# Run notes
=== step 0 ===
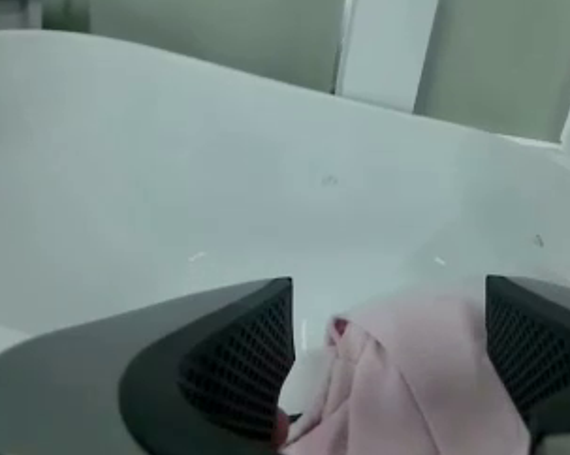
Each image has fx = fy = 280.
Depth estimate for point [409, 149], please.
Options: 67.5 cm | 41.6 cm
67.5 cm
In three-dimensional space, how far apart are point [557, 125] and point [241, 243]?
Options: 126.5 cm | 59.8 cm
126.5 cm
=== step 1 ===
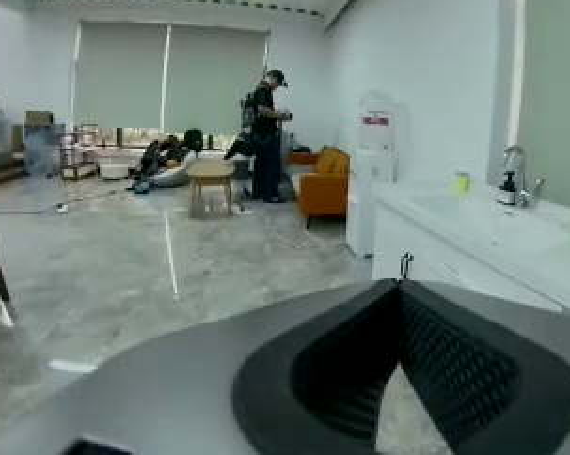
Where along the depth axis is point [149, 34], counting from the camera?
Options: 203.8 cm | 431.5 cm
431.5 cm
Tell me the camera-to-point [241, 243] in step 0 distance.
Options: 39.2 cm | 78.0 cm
78.0 cm
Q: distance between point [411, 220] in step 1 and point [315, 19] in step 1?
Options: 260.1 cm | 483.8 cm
483.8 cm
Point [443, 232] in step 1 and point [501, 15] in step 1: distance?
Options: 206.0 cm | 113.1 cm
113.1 cm
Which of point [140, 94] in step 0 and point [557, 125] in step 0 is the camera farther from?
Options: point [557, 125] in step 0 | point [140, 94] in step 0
point [557, 125] in step 0
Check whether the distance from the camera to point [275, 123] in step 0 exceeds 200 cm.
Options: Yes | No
No
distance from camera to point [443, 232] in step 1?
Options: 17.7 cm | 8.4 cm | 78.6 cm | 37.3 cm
78.6 cm
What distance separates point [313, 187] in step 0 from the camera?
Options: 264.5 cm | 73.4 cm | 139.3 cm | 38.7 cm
73.4 cm
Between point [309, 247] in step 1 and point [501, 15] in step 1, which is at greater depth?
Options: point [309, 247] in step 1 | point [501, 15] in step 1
point [309, 247] in step 1
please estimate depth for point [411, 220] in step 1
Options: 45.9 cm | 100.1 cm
100.1 cm
